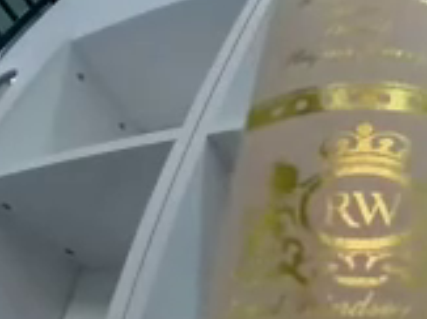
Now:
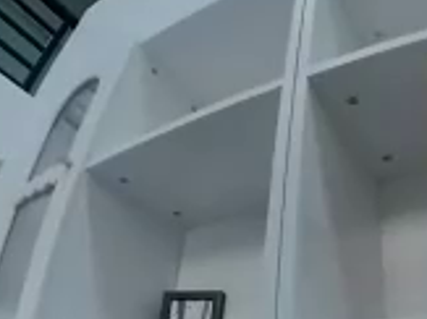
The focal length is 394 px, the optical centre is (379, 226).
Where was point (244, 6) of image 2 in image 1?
[189, 20]
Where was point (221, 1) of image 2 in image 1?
[163, 9]
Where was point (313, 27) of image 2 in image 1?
[240, 64]
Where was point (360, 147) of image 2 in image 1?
hidden
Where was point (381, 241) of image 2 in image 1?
out of view
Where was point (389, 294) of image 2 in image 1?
out of view
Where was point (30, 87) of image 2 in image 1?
out of view
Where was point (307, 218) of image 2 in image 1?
out of view
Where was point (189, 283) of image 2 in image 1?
out of view
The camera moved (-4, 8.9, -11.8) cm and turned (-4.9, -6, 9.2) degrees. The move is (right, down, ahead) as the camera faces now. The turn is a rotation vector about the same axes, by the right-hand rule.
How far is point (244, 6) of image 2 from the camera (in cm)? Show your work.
Same point in image 1: (189, 20)
Lens distortion: too large to triangulate
Estimated depth: about 66.1 cm
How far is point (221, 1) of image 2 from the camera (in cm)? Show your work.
Same point in image 1: (163, 9)
Lens distortion: too large to triangulate
Estimated depth: about 64.7 cm
